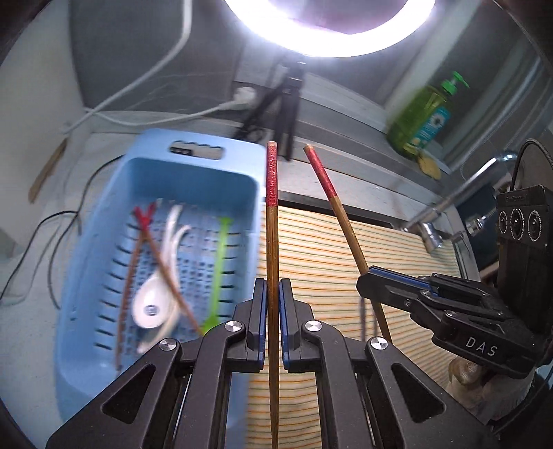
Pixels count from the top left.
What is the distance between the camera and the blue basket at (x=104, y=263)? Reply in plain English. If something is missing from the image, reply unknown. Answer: The camera sees the blue basket at (x=104, y=263) at a depth of 7.2 inches.
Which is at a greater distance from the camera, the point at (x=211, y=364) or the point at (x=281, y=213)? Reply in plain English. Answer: For the point at (x=211, y=364) versus the point at (x=281, y=213), the deeper object is the point at (x=281, y=213).
